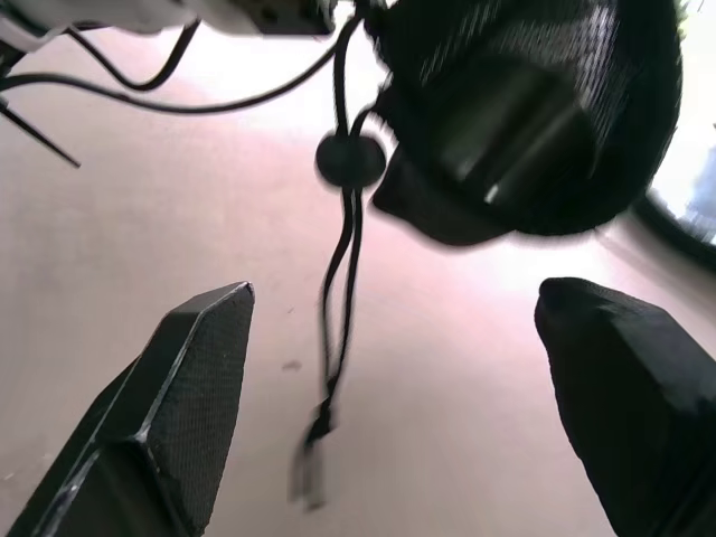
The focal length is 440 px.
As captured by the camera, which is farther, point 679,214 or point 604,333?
point 679,214

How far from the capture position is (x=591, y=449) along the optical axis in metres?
0.075

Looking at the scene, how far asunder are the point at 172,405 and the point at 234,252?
0.733ft

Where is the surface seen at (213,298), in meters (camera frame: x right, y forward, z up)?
(-0.027, 0.087, -0.006)

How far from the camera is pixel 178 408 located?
0.063 m

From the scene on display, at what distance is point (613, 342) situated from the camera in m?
0.069

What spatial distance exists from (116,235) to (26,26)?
0.404 feet

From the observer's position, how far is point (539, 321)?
0.327 feet

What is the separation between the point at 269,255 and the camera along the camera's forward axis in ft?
0.900

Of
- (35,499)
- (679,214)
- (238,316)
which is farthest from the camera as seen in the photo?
(679,214)

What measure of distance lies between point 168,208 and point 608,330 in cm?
29.5

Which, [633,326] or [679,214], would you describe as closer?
[633,326]

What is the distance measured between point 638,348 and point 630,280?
0.824 ft

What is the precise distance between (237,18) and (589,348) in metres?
0.184

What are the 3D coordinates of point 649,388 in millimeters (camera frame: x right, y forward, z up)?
(41, 61, -17)

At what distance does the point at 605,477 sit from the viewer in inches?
2.80

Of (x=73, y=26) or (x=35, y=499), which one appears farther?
(x=73, y=26)

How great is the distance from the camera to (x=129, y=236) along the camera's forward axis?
28.7cm

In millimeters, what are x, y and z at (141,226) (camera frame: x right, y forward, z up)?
(-141, 294, 28)

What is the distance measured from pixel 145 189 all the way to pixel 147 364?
0.945 ft

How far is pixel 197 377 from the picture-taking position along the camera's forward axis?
0.226ft

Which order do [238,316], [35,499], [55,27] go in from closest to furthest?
[35,499], [238,316], [55,27]

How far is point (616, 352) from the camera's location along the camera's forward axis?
6.8cm
